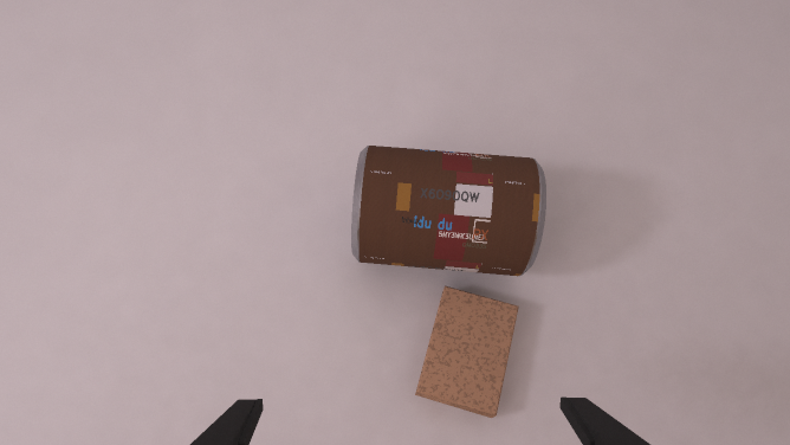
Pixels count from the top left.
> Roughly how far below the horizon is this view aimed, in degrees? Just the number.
63
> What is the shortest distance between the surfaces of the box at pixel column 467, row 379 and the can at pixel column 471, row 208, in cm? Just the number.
1
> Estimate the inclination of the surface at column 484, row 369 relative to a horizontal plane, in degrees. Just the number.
0
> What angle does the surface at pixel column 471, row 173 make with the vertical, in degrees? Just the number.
81
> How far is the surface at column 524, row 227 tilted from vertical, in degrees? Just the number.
52
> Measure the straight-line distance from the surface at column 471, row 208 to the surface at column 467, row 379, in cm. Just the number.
10
